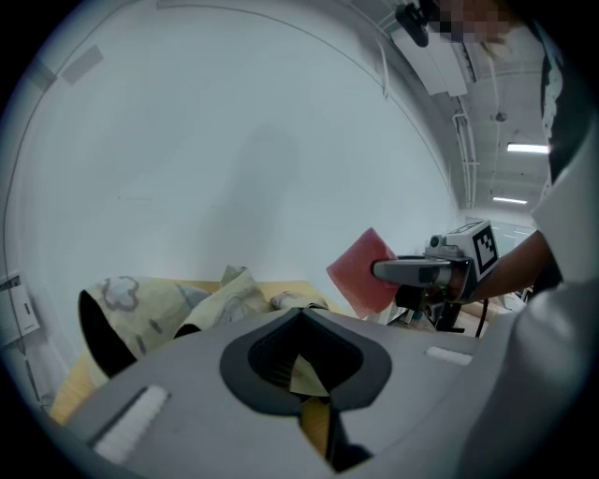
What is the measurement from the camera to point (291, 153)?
47.7cm

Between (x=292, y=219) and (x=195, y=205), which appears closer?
(x=195, y=205)

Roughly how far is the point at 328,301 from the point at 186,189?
0.582 m

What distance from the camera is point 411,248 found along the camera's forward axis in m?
1.078

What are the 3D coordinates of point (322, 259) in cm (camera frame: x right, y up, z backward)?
(10.2, -9.6, -62.0)

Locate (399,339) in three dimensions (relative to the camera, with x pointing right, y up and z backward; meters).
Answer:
(0.049, -0.050, -0.052)

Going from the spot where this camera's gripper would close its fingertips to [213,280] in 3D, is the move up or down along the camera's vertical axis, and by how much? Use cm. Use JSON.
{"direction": "down", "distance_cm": 9.2}

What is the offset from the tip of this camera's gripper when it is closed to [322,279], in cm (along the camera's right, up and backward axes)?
(9.9, -14.0, -53.3)

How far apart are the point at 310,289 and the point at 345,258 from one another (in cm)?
36.1

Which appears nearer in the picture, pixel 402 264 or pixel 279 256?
pixel 402 264

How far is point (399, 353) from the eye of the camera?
42 millimetres

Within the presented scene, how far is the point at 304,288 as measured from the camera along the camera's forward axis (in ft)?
1.696

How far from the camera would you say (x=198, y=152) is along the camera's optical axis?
1.125 feet

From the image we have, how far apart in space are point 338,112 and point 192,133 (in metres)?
0.628

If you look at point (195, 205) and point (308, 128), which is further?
point (308, 128)

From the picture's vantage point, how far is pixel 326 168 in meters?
0.549

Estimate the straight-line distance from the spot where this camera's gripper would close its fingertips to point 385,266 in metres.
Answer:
0.118

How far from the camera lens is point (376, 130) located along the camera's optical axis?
665mm

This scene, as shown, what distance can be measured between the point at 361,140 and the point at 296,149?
0.403 metres

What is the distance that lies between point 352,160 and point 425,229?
1280mm

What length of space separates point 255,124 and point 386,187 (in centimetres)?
77.2

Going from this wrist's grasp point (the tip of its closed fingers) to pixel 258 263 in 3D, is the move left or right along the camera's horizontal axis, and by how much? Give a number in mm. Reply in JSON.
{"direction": "left", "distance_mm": 156}

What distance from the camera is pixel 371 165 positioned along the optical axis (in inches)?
26.30

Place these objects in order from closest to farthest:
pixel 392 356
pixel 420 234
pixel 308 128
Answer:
pixel 392 356 < pixel 308 128 < pixel 420 234

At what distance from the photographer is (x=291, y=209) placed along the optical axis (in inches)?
20.25

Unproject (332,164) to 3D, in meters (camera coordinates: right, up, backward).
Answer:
(0.142, 0.319, -0.559)

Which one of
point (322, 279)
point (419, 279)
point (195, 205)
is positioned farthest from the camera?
point (322, 279)
